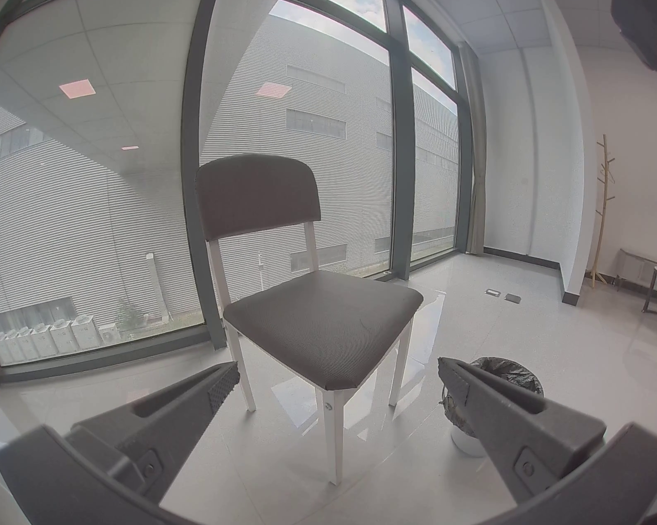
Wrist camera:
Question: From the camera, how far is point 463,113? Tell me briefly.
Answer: The estimated depth of point 463,113 from the camera is 210 centimeters.

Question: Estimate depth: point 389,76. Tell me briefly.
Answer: The estimated depth of point 389,76 from the camera is 139 centimeters.

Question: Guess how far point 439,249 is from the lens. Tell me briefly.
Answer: Looking through the camera, point 439,249 is about 239 centimeters away.

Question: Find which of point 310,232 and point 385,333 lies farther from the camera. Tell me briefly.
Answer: For point 310,232 versus point 385,333, the deeper object is point 310,232.

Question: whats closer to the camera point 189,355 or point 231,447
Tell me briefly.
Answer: Between point 189,355 and point 231,447, the one more in the foreground is point 231,447.

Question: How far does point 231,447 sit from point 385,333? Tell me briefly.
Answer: The distance separating point 385,333 and point 231,447 is roughly 59 centimeters.

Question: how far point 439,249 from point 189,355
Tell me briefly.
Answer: The estimated distance from point 189,355 to point 439,249 is 258 centimeters.

